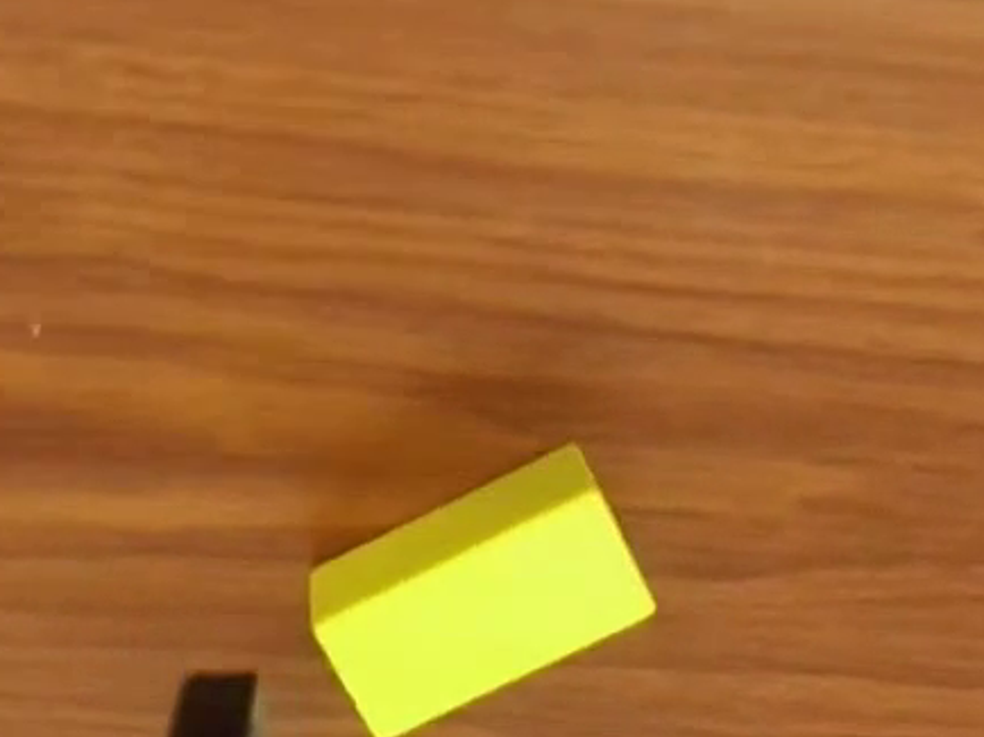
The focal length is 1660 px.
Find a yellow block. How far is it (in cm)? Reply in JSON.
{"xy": [495, 583], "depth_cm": 30.9}
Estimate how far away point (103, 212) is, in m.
0.31
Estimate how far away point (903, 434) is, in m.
0.33
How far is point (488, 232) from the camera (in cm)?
31.3
